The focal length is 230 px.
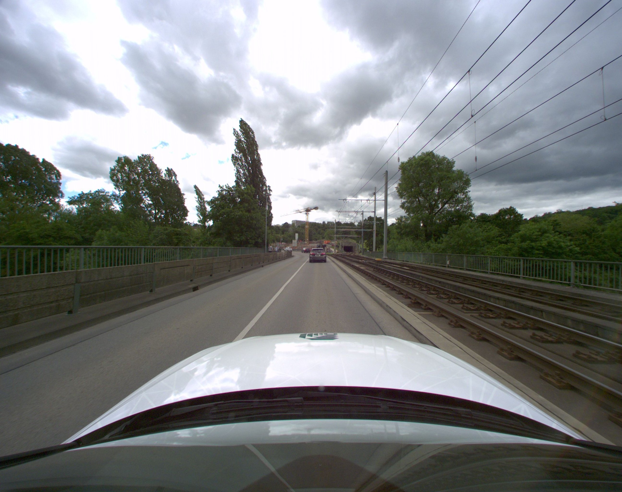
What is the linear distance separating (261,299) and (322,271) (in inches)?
315

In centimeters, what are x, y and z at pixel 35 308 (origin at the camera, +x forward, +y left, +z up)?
(383, 460, -103)

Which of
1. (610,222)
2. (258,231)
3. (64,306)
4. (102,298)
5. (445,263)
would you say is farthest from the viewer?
(610,222)

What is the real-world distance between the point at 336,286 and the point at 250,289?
10.4 feet

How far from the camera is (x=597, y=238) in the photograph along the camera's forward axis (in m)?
35.3

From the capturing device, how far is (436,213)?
54.6 meters

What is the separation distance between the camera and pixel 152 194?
1771 inches

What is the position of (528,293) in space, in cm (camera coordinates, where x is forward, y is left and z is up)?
(809, -739, -169)

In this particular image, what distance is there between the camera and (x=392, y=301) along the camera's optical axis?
19.4ft

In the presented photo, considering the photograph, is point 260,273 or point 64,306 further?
point 260,273

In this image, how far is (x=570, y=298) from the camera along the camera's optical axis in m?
6.95

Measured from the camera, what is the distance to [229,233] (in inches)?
1398

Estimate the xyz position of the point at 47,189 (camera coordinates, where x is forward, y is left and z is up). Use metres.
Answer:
(57.57, 66.35, 13.44)

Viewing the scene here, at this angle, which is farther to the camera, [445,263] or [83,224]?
[83,224]

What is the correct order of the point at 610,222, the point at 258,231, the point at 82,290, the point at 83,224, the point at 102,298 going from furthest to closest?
1. the point at 83,224
2. the point at 610,222
3. the point at 258,231
4. the point at 102,298
5. the point at 82,290

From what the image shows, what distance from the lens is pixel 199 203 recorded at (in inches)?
2416

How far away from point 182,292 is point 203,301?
1509 mm

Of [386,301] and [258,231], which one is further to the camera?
[258,231]

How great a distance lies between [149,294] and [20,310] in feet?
8.73

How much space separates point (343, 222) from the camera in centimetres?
3143

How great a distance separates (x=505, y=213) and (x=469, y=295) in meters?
53.7

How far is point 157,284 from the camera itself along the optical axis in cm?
678

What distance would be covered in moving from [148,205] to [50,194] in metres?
32.8
